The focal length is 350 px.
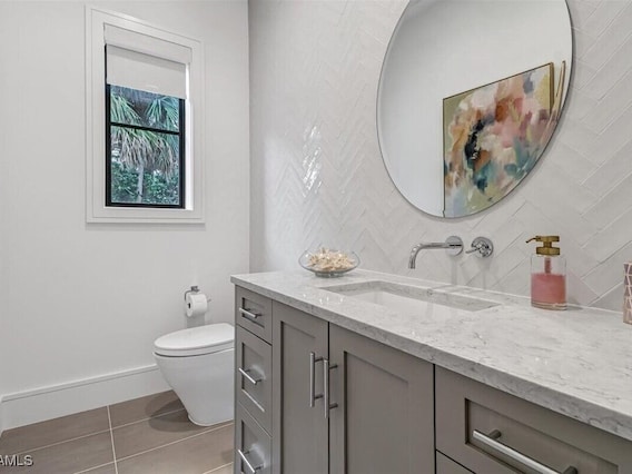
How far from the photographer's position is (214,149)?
2.58 m

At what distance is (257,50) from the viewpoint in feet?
8.54

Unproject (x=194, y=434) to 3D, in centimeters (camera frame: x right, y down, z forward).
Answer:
(-66, 106, 188)

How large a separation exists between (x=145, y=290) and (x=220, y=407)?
3.01ft

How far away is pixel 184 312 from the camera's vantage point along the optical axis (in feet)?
8.05

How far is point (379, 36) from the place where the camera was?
5.11 ft

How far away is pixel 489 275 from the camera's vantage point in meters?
1.17

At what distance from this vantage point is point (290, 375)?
1.08m

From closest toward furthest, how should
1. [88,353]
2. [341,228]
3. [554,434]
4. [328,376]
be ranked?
[554,434], [328,376], [341,228], [88,353]

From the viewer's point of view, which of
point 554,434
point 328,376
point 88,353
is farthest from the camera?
point 88,353

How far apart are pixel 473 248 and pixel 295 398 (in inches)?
30.0

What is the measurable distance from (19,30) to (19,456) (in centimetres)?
223

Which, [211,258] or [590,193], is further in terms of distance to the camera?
[211,258]

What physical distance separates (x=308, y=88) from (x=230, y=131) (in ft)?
2.85

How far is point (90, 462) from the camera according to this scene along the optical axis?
1630 millimetres

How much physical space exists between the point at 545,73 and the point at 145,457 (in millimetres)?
2227

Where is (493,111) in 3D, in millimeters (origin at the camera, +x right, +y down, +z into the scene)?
(588, -415, 1169)

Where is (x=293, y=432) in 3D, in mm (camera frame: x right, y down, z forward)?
(-70, 591, 1060)

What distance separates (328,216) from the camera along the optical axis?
1.87 m

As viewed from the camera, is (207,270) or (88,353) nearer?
(88,353)

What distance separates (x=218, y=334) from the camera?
207 cm

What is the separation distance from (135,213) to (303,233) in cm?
113

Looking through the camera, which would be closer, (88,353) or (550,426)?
(550,426)
